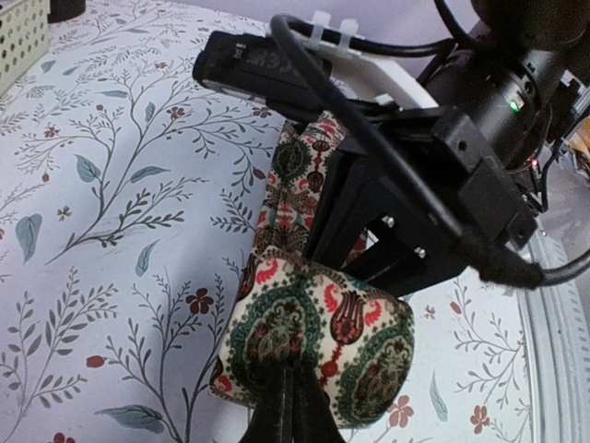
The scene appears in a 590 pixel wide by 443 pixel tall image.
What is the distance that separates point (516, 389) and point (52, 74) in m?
0.49

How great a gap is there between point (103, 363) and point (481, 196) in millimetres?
170

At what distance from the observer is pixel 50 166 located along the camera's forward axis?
17.2 cm

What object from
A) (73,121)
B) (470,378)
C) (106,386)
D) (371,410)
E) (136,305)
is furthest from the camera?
(73,121)

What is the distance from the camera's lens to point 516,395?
0.16 m

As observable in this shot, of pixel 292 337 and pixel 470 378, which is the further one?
pixel 470 378

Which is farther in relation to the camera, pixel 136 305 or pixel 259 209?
pixel 259 209

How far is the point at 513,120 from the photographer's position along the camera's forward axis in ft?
0.36

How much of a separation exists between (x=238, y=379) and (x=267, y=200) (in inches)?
4.88

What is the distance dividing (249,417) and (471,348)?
0.15 metres

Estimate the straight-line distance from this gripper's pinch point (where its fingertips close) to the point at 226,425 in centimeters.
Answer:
5.7

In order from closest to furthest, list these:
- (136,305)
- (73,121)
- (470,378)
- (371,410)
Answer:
1. (371,410)
2. (136,305)
3. (470,378)
4. (73,121)

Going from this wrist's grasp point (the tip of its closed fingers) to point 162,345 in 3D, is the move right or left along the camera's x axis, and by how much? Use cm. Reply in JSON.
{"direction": "left", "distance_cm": 6.2}

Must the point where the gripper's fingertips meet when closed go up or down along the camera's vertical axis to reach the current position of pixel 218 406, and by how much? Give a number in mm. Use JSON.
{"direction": "down", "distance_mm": 34}

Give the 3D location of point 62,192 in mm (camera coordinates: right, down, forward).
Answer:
(-147, -16, 164)

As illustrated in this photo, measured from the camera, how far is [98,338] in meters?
0.12

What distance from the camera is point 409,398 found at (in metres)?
0.15

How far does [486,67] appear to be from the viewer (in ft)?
0.37

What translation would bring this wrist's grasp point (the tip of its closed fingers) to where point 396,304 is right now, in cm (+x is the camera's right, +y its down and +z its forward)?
(3.5, -2.2, 0.7)

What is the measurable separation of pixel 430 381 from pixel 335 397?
0.334ft

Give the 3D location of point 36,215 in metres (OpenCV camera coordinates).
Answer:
(-0.157, -0.001, 0.149)

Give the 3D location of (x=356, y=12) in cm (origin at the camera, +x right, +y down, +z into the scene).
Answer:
(10.8, -34.4, 44.6)

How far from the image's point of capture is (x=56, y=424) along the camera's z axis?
92mm

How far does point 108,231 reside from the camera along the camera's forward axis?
0.525ft

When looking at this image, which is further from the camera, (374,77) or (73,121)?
(73,121)

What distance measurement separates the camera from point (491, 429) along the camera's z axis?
0.14 m

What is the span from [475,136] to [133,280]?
165 mm
